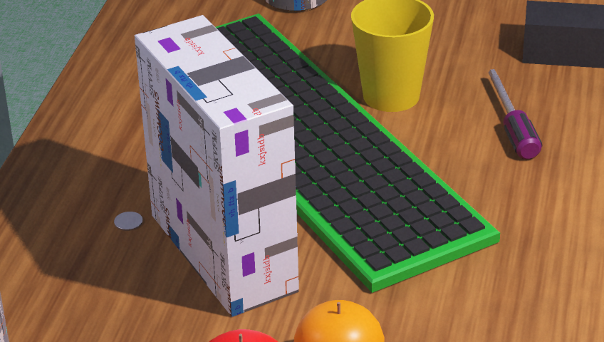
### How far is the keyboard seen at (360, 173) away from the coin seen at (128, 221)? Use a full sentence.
The distance from the keyboard seen at (360, 173) to the coin seen at (128, 221) is 0.7 feet.

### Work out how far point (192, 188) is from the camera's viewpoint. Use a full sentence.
The range from the camera to point (192, 188) is 4.2 feet.

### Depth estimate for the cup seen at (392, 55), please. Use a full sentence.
In this image, the depth of the cup seen at (392, 55) is roughly 4.9 feet.

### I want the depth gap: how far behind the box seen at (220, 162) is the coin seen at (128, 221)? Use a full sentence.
The front-to-back separation from the box seen at (220, 162) back to the coin seen at (128, 221) is 0.6 feet.

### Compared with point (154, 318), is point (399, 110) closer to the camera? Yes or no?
No

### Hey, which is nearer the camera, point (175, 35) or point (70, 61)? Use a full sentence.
Looking at point (175, 35) and point (70, 61), the camera sits closer to point (175, 35).

